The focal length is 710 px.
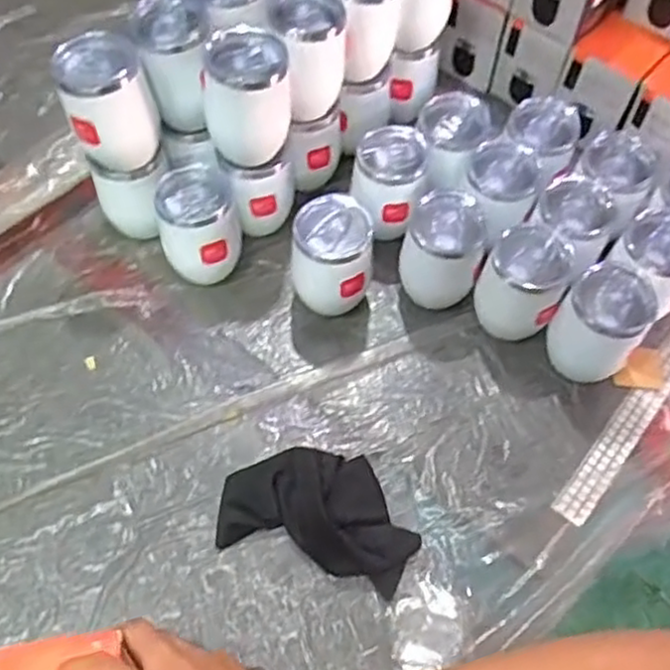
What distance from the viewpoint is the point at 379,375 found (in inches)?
29.59

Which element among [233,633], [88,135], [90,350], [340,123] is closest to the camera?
[233,633]

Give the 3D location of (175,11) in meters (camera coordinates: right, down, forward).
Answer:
(-0.160, -0.324, 0.716)

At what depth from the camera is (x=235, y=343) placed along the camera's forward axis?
2.549 ft

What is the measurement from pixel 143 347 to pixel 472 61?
1.967 ft

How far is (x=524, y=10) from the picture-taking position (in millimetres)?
885

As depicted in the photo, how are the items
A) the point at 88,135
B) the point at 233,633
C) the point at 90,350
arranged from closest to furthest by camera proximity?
the point at 233,633 < the point at 88,135 < the point at 90,350

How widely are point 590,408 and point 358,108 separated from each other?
0.453 metres

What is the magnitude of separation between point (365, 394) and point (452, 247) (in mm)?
174

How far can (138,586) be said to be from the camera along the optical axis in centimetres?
64.3

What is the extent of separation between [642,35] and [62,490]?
2.801 feet

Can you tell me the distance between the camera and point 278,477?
67.3 cm

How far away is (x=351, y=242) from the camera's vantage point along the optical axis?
2.384ft

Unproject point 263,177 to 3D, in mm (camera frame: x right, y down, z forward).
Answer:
(-79, -173, 783)

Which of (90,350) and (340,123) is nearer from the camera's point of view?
(90,350)

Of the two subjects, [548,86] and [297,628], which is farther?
[548,86]

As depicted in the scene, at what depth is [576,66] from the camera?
88.7 cm

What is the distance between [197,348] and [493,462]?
0.336 metres

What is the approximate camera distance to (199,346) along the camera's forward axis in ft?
2.545

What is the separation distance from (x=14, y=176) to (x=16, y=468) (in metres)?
0.335

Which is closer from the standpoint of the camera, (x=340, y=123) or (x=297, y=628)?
(x=297, y=628)

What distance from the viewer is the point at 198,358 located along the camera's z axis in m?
0.768

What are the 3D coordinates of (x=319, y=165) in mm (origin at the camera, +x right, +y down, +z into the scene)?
(-19, -200, 838)
